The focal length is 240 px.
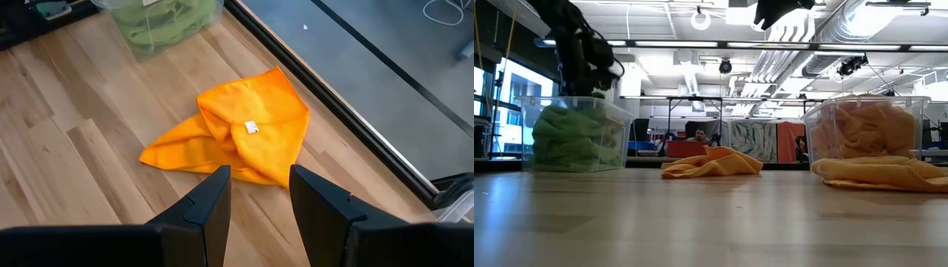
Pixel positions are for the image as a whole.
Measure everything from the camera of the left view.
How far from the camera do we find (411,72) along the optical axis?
67.68 inches

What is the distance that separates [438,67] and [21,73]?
7.622 feet

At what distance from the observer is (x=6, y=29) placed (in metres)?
0.436

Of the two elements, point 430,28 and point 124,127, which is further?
point 430,28

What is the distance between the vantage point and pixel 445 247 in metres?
0.035

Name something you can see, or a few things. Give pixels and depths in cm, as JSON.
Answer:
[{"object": "orange towel", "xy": [240, 137], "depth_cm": 37.6}]

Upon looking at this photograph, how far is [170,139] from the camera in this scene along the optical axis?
40.3 cm

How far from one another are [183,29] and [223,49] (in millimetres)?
88

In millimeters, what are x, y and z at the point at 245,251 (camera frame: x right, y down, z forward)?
(7, 175, 359)

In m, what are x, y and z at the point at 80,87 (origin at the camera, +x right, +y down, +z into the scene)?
(-0.295, -0.086, 0.436)

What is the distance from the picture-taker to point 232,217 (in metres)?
0.376

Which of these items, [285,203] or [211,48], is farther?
[211,48]

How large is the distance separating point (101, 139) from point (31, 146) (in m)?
0.107

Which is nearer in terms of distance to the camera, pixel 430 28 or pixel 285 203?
pixel 285 203

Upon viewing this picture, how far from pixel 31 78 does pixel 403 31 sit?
230.7 centimetres

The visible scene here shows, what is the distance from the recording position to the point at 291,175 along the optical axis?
10.3 cm

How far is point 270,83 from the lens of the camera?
1.567ft

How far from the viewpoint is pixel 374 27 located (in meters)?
1.863
